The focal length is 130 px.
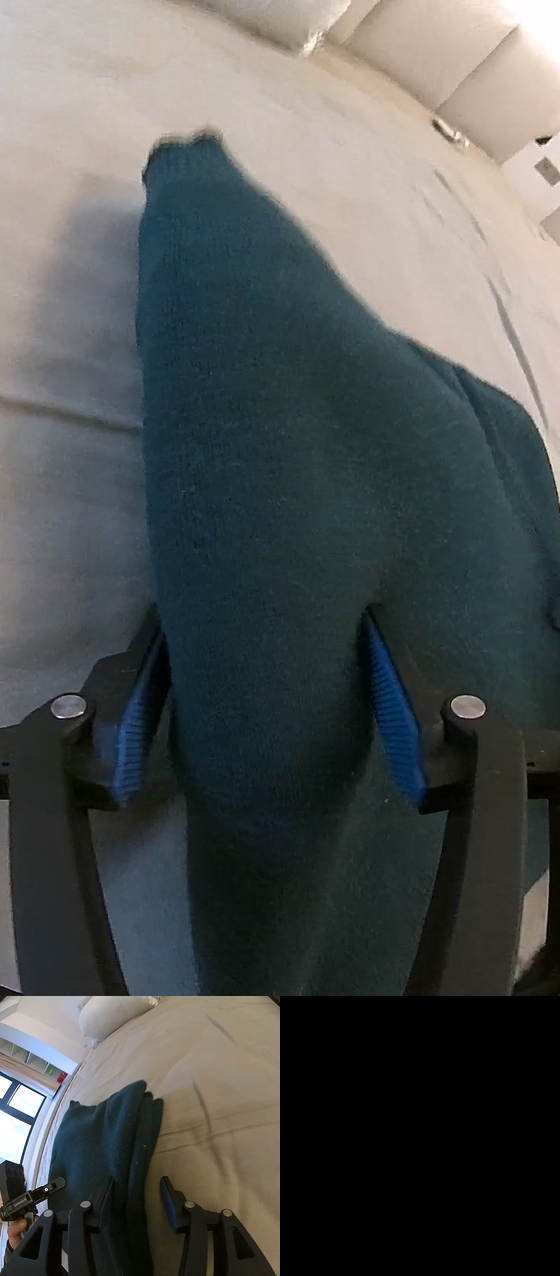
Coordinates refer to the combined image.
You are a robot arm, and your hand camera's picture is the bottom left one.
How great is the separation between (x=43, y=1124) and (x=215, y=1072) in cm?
221.1

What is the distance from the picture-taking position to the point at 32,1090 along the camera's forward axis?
1775 mm

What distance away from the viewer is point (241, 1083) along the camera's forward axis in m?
0.111

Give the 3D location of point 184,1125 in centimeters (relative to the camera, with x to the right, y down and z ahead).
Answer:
(4.9, -1.2, 14.1)

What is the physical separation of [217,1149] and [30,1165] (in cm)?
228.9

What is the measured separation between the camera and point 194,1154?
0.121 m

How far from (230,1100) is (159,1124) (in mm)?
90

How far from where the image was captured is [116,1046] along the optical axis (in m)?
0.521

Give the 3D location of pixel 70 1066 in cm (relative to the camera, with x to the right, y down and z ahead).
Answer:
(-108.6, -111.3, 169.1)

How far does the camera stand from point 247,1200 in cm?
7.1

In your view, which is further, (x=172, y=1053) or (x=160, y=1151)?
(x=172, y=1053)

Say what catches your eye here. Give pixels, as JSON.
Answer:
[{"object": "sweater", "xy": [98, 1142]}]

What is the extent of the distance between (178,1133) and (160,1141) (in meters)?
0.023

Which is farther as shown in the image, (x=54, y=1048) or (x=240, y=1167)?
(x=54, y=1048)

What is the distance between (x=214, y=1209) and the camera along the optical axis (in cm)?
8.6

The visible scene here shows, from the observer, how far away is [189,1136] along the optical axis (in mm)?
132

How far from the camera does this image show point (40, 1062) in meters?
1.613

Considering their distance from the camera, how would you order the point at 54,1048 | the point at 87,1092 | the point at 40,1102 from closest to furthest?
the point at 87,1092 < the point at 54,1048 < the point at 40,1102
